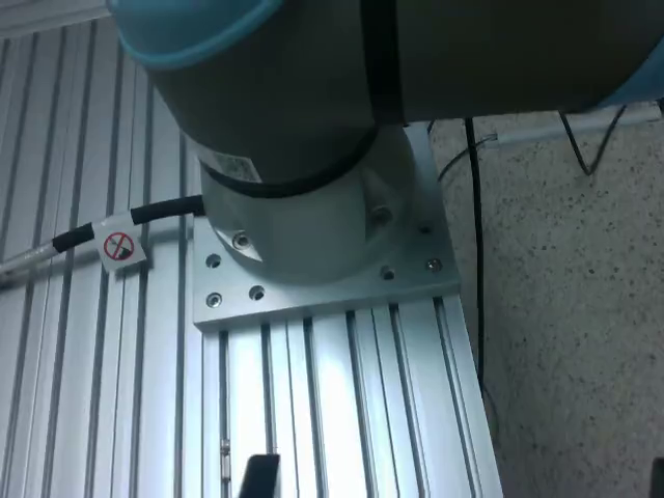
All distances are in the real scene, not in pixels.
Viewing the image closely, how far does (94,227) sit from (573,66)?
0.35m

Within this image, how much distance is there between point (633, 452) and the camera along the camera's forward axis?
3.589 feet

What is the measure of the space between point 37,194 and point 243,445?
0.28 meters

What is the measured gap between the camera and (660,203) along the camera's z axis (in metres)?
1.29

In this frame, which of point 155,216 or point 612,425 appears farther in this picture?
point 612,425

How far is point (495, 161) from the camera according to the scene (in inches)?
54.67

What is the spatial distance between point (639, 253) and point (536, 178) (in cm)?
25.1

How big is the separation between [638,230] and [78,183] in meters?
1.10

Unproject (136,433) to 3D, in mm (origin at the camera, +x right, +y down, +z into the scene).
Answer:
(-130, 122, 427)

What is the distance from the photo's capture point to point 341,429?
0.40 meters

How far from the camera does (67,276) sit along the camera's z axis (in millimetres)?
487

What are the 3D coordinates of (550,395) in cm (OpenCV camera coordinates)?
(39.6, 26.2, 115.5)

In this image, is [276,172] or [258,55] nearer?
[258,55]

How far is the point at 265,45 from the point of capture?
0.25m

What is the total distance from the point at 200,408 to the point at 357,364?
10.8cm

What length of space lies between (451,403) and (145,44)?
27.2 cm

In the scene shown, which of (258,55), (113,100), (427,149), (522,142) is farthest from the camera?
(522,142)

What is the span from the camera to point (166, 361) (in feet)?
1.45

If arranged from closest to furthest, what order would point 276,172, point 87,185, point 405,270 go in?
point 276,172 → point 405,270 → point 87,185

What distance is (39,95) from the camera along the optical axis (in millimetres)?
577

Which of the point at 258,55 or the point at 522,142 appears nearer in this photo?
the point at 258,55

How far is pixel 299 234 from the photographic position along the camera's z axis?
1.257ft

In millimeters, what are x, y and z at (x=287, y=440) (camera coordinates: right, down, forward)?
(-27, 121, 405)
